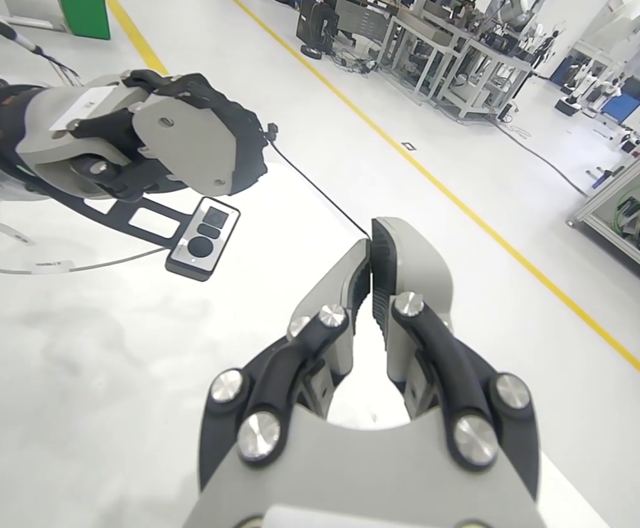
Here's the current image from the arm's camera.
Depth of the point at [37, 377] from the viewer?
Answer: Approximately 35 cm.
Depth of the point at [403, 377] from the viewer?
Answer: Approximately 9 cm.
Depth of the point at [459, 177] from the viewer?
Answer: Approximately 238 cm.
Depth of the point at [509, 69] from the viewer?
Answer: Approximately 301 cm.
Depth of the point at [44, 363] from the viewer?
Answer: Approximately 36 cm.
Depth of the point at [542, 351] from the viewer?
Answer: Approximately 142 cm.
